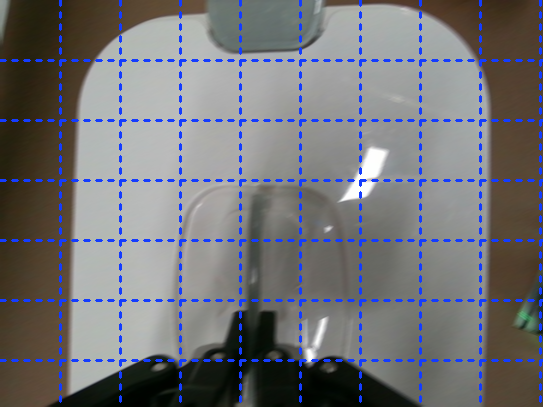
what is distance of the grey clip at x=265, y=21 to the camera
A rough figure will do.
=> 18 centimetres or so.
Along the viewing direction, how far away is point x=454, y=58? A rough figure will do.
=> Around 17 centimetres.
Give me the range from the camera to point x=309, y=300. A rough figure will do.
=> That's 18 centimetres.
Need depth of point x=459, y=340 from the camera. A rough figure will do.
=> Depth: 17 centimetres.
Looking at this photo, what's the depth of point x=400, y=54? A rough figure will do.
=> It's about 17 centimetres away.
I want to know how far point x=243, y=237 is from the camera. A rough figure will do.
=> 19 centimetres, roughly.
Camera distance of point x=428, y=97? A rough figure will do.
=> Estimated at 17 centimetres.
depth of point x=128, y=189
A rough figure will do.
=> Roughly 19 centimetres.
